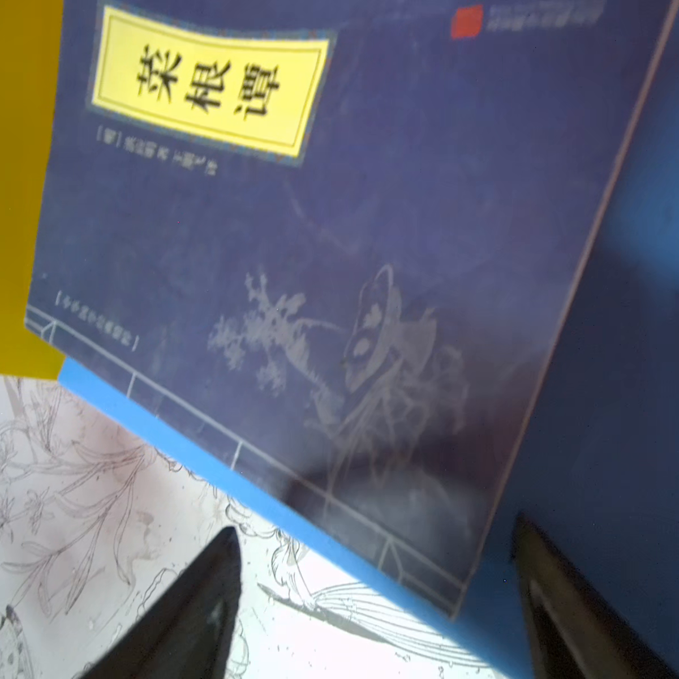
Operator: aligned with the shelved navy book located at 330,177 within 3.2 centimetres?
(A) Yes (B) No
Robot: B
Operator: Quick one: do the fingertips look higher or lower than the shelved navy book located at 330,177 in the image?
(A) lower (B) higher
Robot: A
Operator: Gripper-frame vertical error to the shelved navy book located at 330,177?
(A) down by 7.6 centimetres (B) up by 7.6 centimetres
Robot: B
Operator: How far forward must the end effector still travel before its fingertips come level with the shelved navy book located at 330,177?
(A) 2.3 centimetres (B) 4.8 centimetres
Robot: B
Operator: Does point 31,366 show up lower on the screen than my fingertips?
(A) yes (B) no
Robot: B
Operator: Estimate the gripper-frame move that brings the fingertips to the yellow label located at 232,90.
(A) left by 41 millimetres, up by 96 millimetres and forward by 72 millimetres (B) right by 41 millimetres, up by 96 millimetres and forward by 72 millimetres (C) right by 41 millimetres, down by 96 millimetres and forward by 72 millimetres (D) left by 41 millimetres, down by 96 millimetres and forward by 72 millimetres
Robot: A
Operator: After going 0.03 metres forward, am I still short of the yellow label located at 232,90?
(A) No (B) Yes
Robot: B
